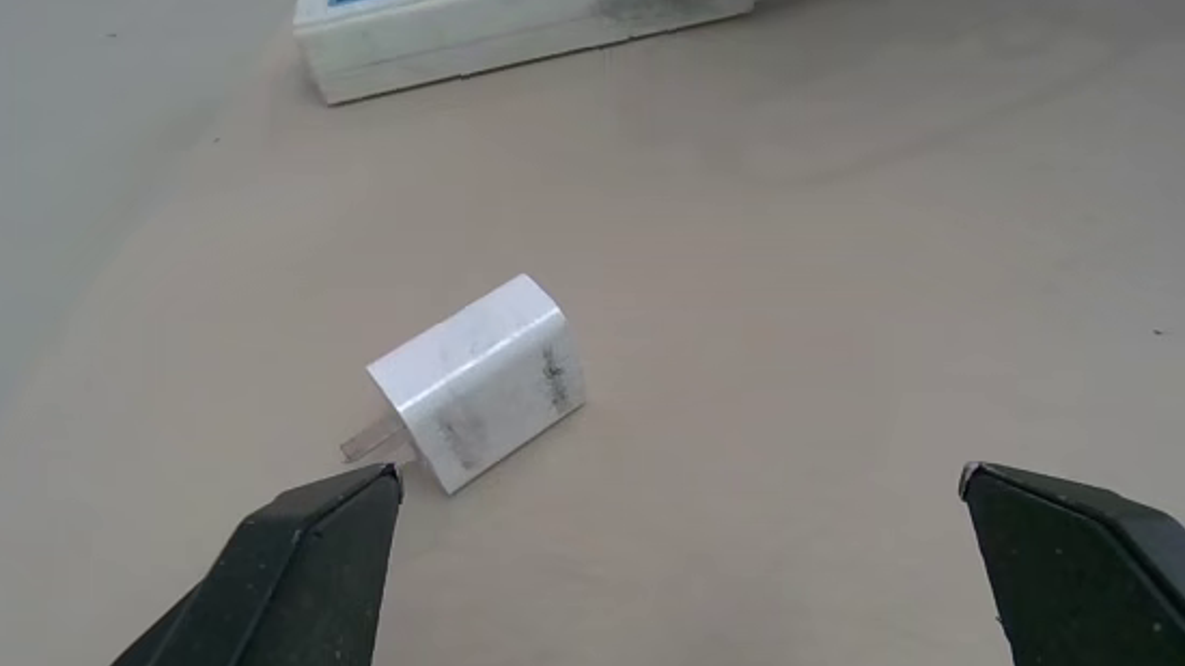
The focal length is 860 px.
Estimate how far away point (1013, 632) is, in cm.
9.1
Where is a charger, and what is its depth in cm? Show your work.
Location: (475, 382)
Edge pixels: (422, 332), (498, 460)
Apparent span = sqrt((498 - 422)^2 + (460 - 332)^2) = 149 px
Real span: about 3.8 cm
Depth = focal length * real span / apparent span = 860 * 3.8 / 149 = 21.9 cm
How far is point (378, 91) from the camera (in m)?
0.346
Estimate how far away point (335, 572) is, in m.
0.080
